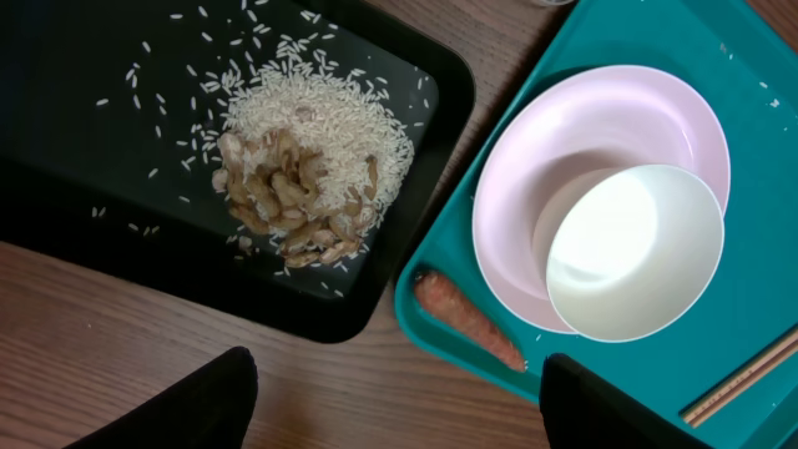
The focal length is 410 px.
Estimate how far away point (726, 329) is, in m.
0.345
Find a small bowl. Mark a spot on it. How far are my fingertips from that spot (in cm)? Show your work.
Where the fingertips would meet: at (395, 369), depth ≈ 9.5 cm
Small bowl: at (632, 257), depth ≈ 29.6 cm
Ahead = object depth - fingertip depth = 29.6 - 9.5 = 20.1 cm
Right of the fingertips ≈ 17.3 cm
Down from the fingertips ≈ -1.1 cm
Straight-line distance = √(ahead² + right² + down²) = √(20.1² + 17.3² + (-1.1)²) = 26.5 cm
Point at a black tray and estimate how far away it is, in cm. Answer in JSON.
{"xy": [81, 150], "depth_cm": 23.3}
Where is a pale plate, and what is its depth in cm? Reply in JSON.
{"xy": [621, 117], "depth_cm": 26.7}
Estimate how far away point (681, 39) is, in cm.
26.5
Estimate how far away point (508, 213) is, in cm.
27.5
